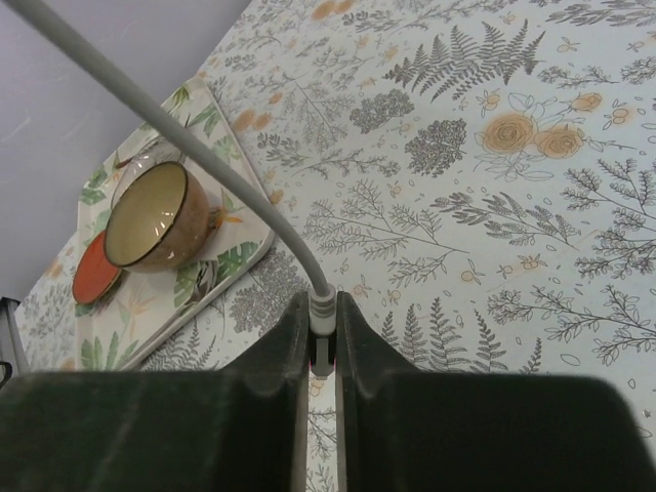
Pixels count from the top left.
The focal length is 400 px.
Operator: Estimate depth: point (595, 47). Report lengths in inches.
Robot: 12.6 inches.
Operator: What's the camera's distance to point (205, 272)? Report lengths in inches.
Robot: 17.2 inches.
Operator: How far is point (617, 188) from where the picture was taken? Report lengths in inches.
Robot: 10.4 inches.
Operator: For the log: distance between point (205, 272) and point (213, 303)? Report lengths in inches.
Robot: 1.5 inches.
